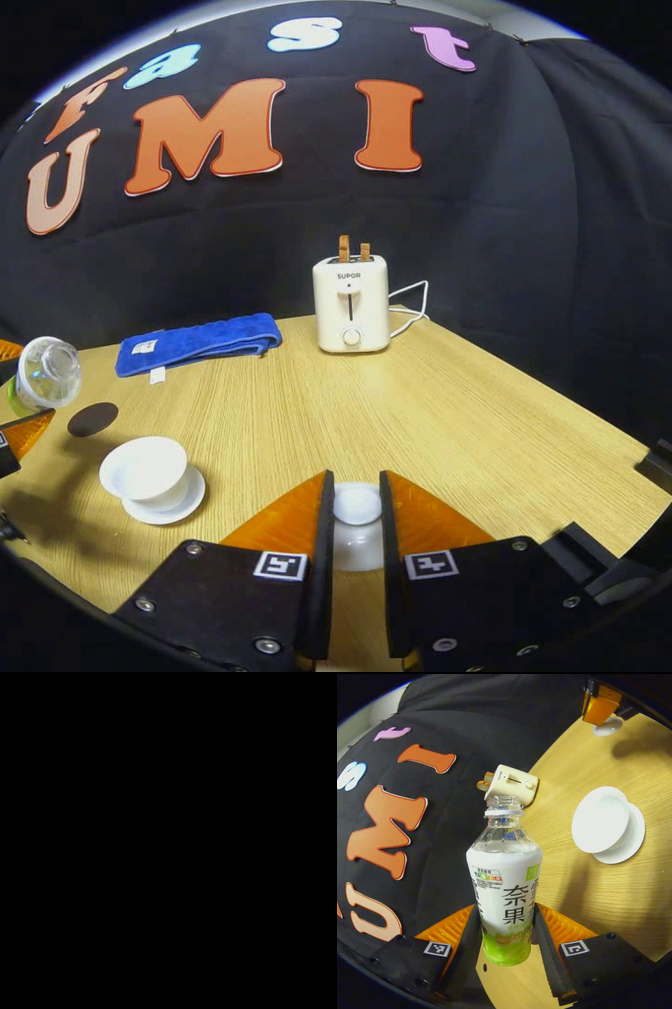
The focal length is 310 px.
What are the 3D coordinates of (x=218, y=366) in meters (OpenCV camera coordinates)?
(-0.218, 0.063, 0.524)

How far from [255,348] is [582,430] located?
562mm

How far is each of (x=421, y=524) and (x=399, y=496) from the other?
24 millimetres

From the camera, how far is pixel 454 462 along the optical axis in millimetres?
245

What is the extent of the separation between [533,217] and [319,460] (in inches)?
31.27

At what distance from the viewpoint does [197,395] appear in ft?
1.359

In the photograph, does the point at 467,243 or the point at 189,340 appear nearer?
the point at 189,340

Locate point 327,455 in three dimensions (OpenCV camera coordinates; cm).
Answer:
(-1.0, 13.5, 27.7)

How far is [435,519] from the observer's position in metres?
0.090

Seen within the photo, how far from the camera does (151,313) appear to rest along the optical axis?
650mm

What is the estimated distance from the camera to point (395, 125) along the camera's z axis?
53.8 centimetres

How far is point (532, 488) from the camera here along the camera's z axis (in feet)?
0.619

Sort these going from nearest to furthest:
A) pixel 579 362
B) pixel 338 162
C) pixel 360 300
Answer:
pixel 360 300 → pixel 338 162 → pixel 579 362

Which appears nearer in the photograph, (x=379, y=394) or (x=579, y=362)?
(x=379, y=394)

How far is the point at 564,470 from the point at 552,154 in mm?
850

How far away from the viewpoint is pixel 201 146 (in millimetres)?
489

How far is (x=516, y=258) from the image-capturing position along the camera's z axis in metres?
0.665

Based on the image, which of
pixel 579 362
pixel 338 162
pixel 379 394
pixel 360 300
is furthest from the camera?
pixel 579 362

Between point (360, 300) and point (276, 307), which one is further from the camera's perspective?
point (276, 307)

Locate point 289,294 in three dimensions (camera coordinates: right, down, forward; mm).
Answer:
(-116, -116, 726)

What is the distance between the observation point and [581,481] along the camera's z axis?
0.175 m

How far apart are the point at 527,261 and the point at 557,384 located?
1.401 ft

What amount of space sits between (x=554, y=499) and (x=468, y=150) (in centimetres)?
85.4
